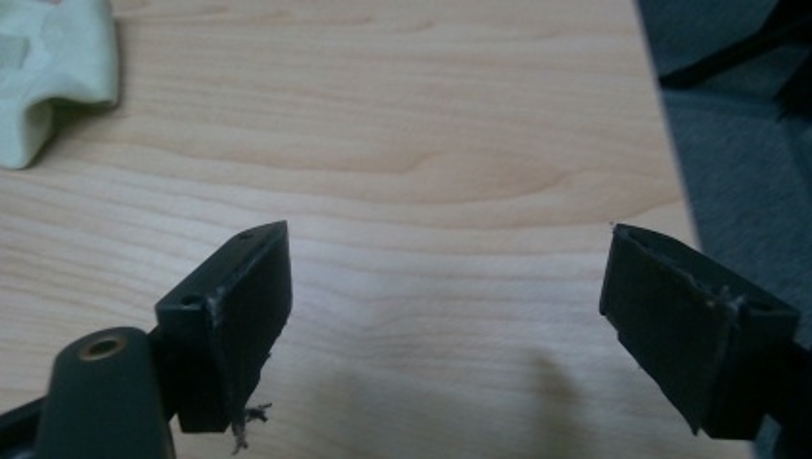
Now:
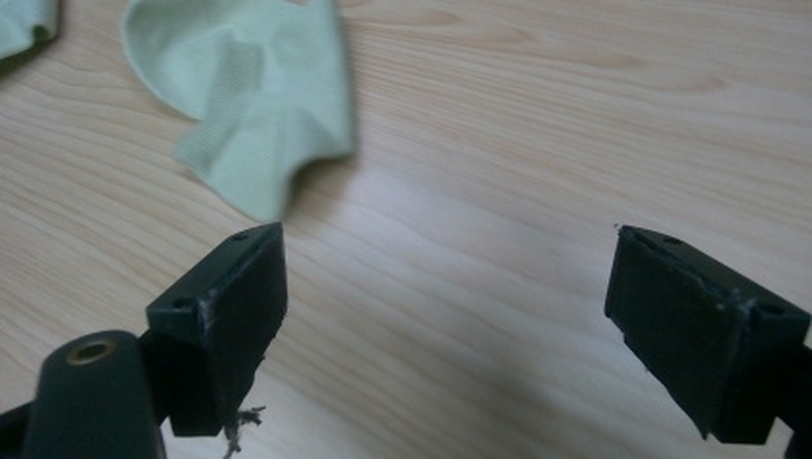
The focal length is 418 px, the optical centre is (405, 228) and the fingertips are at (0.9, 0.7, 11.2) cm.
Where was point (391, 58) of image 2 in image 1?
[166, 39]
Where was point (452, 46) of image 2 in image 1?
[221, 26]
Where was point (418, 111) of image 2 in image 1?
[188, 71]
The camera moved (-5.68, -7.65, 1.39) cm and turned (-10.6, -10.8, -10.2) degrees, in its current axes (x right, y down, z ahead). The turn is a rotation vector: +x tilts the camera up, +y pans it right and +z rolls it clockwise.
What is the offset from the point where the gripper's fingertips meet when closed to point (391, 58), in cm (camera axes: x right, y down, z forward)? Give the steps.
In image 1: (166, 39)
Lens distortion: small
With the camera's turn undone = (166, 39) rotated by (10.6, 10.8, 10.2) degrees = (285, -78)
Parallax in y = -78 - 58 = -136 px
Pixels from centre = -78 - 228 = -306 px
Depth = (focal length * move down - pixels from centre * move ahead) / parallax = (418 * (-7.65) - (-306) * 1.39) / (-136) = (-3197.7 - (-425.34)) / (-136) = -2772.36 / (-136) = 20.4 cm
Right of the camera = (x - centre x) * depth / focal length = (391 - 405) * 20.4 / 418 = -0.7 cm
Down from the camera = (y - centre y) * depth / focal length = (58 - 228) * 20.4 / 418 = -8.3 cm
From the fingertips = (right, down, depth) - fingertips = (-0.7, -8.3, 20.4) - (0.9, 0.7, 11.2) = (-1.6, -9.0, 9.2) cm
Would closing now pinch that exact spot? no
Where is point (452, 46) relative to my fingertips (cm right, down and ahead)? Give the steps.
In image 1: (221, 26)
Lens distortion: small
With the camera's turn undone = (221, 26) rotated by (10.6, 10.8, 10.2) degrees = (340, -90)
Parallax in y = -90 - 46 = -136 px
Pixels from centre = -90 - 228 = -318 px
Depth = (focal length * move down - pixels from centre * move ahead) / parallax = (418 * (-7.65) - (-318) * 1.39) / (-136) = (-3197.7 - (-442.02)) / (-136) = -2755.68 / (-136) = 20.3 cm
Right of the camera = (x - centre x) * depth / focal length = (452 - 405) * 20.3 / 418 = 2.3 cm
Down from the camera = (y - centre y) * depth / focal length = (46 - 228) * 20.3 / 418 = -8.8 cm
From the fingertips = (right, down, depth) - fingertips = (2.3, -8.8, 20.3) - (0.9, 0.7, 11.2) = (1.4, -9.5, 9.1) cm
Would closing now pinch that exact spot? no
